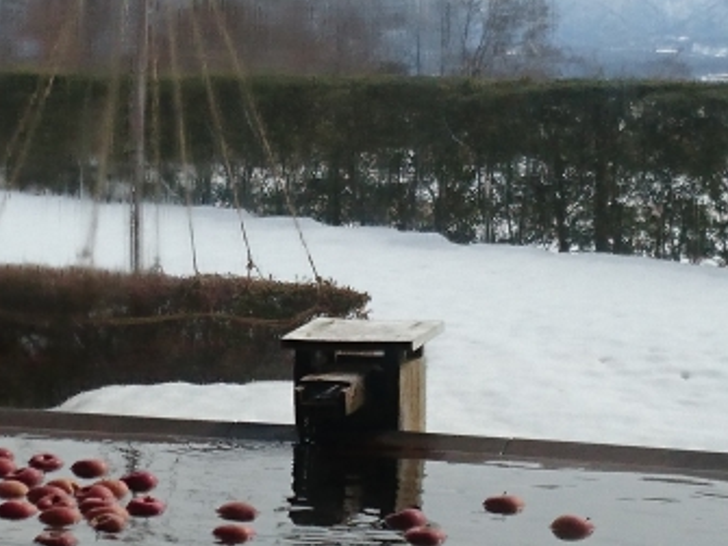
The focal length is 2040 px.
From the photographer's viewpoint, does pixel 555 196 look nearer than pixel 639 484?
No

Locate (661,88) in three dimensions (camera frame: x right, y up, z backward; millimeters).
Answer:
(1213, 755, -8478)

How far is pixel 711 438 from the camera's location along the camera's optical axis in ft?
31.0

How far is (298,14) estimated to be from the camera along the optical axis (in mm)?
8234

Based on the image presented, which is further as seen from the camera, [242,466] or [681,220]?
[681,220]

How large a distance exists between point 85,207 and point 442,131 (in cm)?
152

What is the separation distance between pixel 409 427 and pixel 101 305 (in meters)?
4.01

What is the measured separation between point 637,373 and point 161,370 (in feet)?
7.44

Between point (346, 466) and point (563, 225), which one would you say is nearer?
point (346, 466)

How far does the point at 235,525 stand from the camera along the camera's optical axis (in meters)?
3.72

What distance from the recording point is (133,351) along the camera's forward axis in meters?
8.82

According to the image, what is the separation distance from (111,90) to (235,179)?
637 millimetres

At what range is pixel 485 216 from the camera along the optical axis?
863cm

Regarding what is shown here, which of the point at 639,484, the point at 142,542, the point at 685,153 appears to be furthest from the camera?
the point at 685,153

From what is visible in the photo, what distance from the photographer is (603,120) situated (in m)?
8.50

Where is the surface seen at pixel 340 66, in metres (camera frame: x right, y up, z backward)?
(-0.10, 0.84, -8.36)

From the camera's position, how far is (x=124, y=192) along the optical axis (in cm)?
849

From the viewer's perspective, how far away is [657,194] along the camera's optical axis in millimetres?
8474

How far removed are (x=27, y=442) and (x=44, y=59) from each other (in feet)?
13.0

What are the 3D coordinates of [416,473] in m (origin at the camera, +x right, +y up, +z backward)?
(0.11, -0.43, -4.42)

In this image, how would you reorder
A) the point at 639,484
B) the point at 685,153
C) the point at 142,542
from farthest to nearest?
the point at 685,153 > the point at 639,484 > the point at 142,542

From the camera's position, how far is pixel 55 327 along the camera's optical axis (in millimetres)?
8837

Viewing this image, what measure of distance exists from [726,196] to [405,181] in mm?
1313
